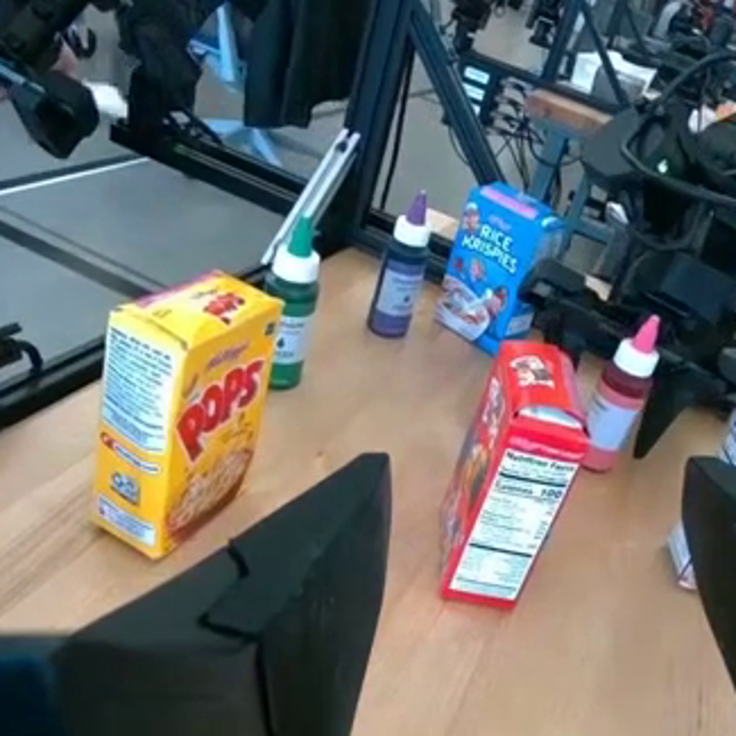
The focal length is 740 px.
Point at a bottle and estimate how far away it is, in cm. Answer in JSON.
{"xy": [623, 386], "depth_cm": 49.5}
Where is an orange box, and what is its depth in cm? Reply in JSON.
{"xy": [191, 336], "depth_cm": 30.4}
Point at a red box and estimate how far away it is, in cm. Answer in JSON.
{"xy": [521, 454], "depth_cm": 33.7}
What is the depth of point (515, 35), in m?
2.180
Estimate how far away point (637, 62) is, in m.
2.259
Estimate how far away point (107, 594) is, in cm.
33.2
